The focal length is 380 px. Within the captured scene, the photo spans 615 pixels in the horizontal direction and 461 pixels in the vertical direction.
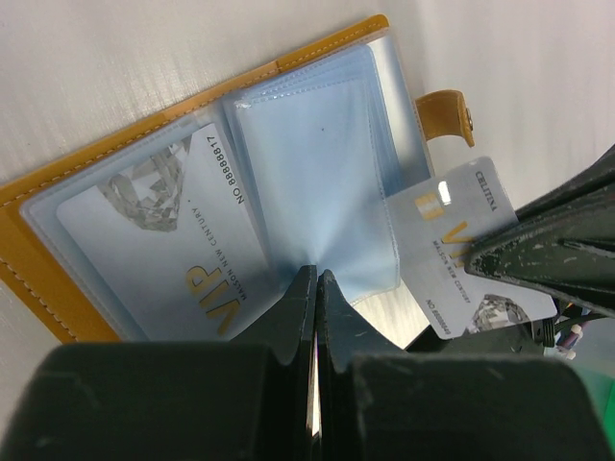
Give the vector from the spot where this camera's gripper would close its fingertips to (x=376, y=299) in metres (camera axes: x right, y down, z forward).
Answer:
(0.031, 0.015, 0.041)

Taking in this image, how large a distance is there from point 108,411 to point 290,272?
0.367 feet

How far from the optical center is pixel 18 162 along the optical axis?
9.4 cm

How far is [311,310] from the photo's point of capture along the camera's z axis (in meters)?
0.10

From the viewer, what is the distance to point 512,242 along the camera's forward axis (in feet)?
0.47

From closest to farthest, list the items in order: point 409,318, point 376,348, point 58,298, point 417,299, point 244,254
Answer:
point 376,348
point 58,298
point 244,254
point 417,299
point 409,318

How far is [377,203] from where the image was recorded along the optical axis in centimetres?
15.3

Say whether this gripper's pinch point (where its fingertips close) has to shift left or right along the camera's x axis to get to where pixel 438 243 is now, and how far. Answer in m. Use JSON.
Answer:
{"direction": "right", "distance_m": 0.051}

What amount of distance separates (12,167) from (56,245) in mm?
22

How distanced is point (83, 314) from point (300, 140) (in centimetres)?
8.6

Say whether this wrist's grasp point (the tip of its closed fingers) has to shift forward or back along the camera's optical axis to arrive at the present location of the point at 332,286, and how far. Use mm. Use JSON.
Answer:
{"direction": "back", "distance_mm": 29}

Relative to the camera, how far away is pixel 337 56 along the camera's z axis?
135 mm

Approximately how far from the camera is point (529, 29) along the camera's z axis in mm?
247

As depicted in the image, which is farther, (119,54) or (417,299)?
(417,299)

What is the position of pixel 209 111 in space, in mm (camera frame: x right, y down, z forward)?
(-33, -39, 122)

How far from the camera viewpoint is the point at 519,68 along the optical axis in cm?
24.5

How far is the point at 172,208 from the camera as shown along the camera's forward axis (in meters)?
0.11

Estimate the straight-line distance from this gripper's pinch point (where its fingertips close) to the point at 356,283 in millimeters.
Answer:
19

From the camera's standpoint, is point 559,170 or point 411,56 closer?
point 411,56

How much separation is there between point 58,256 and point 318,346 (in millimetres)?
74

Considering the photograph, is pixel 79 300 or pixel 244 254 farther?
pixel 244 254

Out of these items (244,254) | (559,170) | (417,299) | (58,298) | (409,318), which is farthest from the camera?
(559,170)

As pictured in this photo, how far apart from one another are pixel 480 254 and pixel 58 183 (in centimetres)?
14.5

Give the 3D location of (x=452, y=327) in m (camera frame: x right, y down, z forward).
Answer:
(0.065, 0.044, 0.173)

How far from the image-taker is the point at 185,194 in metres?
0.12

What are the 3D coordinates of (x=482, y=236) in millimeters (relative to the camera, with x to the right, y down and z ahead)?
(68, 2, 149)

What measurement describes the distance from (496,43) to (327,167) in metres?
0.16
